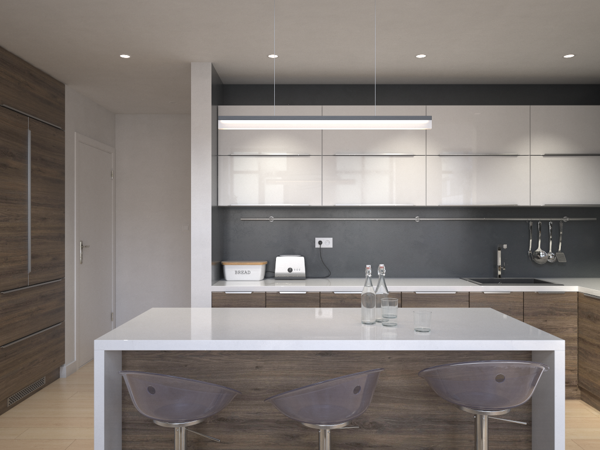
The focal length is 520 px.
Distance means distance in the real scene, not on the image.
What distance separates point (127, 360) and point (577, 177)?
11.9 feet

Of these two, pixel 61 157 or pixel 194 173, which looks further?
pixel 61 157

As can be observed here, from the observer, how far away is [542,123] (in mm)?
4107

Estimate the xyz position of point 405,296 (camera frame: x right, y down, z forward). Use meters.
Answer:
(0.78, 0.52, 3.83)

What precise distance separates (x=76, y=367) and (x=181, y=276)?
1418 millimetres

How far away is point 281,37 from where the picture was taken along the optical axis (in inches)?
131

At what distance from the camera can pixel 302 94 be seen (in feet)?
14.5

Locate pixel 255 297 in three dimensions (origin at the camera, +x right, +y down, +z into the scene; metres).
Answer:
(-0.33, 0.53, 3.83)

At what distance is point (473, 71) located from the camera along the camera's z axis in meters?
4.06

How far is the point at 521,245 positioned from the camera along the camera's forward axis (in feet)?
14.5

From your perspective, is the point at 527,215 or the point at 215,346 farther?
the point at 527,215

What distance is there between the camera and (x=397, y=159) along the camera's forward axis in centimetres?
411

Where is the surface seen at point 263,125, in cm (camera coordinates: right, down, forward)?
(-17, -46, 243)

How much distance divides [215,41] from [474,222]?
8.44 feet

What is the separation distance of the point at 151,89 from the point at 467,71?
2677 millimetres

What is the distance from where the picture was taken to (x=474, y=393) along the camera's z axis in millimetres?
1823

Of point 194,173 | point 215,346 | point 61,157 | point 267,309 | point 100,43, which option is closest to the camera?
point 215,346

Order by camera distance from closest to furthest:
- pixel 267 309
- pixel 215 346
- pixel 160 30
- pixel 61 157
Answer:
pixel 215 346 → pixel 267 309 → pixel 160 30 → pixel 61 157

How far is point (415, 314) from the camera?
7.17 feet

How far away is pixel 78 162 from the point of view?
4666 millimetres

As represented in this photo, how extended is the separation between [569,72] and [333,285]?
2.52m

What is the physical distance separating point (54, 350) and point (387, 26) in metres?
3.54

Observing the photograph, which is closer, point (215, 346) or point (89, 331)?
point (215, 346)
